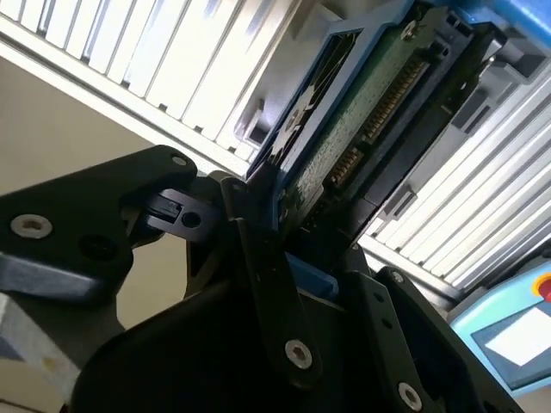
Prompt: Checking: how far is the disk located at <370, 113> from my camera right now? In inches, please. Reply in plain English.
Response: The depth is 4.2in.

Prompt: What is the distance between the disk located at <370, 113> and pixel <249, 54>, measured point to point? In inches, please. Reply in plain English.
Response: Close to 9.6in.

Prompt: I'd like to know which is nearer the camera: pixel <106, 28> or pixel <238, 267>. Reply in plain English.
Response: pixel <238, 267>

